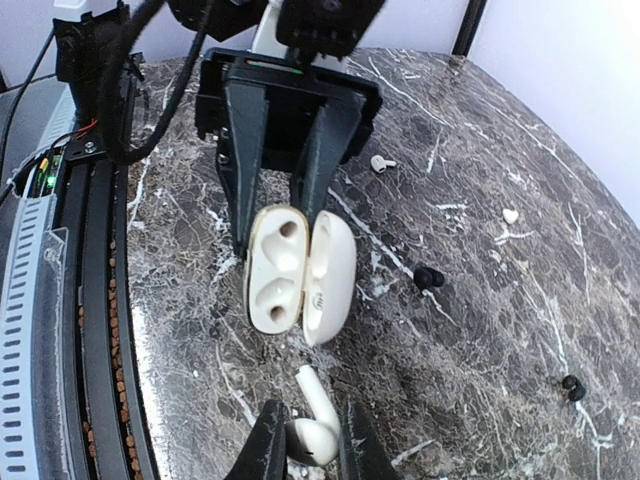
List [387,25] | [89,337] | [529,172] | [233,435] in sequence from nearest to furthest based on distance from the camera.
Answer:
[233,435] < [89,337] < [529,172] < [387,25]

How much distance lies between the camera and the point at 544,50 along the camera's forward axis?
0.51 meters

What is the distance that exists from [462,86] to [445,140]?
0.23 m

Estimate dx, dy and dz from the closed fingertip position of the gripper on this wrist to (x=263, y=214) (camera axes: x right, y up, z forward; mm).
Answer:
(-19, 62, 40)

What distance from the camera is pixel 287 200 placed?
316 mm

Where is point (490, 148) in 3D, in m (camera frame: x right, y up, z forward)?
(0.256, 0.131, 0.429)

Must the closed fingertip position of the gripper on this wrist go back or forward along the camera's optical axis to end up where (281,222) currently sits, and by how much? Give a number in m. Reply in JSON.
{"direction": "forward", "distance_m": 0.040}

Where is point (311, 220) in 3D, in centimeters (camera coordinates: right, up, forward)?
(0.1, 0.9, 14.9)

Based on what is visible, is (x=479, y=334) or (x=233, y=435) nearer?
(x=233, y=435)

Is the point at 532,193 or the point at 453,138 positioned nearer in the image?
the point at 532,193

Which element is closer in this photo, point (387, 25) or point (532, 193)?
point (532, 193)

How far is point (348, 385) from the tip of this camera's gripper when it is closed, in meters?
0.14

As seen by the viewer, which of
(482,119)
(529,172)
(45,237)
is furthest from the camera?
(482,119)

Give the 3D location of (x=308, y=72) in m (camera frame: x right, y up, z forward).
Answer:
(-0.001, 0.088, 0.165)

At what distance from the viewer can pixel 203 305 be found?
9.57 inches

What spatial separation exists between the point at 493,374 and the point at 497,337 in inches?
1.37

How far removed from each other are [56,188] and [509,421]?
47.2 centimetres

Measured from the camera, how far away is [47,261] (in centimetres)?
23.8

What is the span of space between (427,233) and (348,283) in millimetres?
212

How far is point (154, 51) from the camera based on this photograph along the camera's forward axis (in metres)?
0.51

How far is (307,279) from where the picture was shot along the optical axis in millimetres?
138

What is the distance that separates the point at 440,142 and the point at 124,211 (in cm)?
38.1

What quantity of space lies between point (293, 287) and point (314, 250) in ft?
0.06

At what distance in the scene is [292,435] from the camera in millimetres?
72

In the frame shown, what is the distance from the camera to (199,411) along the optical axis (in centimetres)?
19.6

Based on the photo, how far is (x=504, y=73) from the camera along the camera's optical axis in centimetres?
62.3

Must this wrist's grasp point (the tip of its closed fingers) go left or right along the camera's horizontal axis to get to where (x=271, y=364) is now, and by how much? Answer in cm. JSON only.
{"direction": "left", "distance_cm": 2.7}
